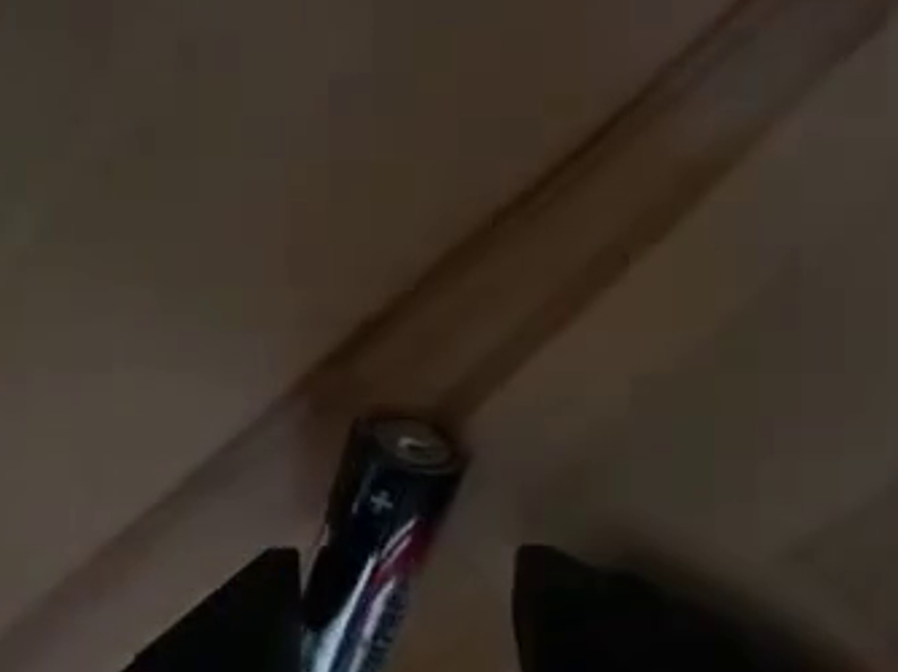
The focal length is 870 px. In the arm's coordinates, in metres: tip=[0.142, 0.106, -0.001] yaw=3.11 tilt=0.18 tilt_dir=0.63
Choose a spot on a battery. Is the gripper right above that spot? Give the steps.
Battery: pixel (372, 576)
Going straight down, the gripper lands at: (414, 587)
Gap right in the picture ≈ -0.005 m
Gap up in the picture ≈ 0.004 m
Picture right, in the arm's axes = (cos(yaw), sin(yaw)) = (cos(3.11), sin(3.11)) = (-1.000, 0.032)
Picture up, in the arm's axes = (-sin(yaw), cos(yaw)) = (-0.032, -1.000)
Move = gap right · picture right + gap up · picture up = -0.005 · (-1.000, 0.032) + 0.004 · (-0.032, -1.000) = (0.005, -0.004) m
New position = tip + move = (0.142, 0.106) + (0.005, -0.004) = (0.147, 0.102) m
Distance to move = √(0.005² + (-0.004)²) = 0.006 m
Lined up (within 0.02 m)? 0.006 < 0.02, so yes
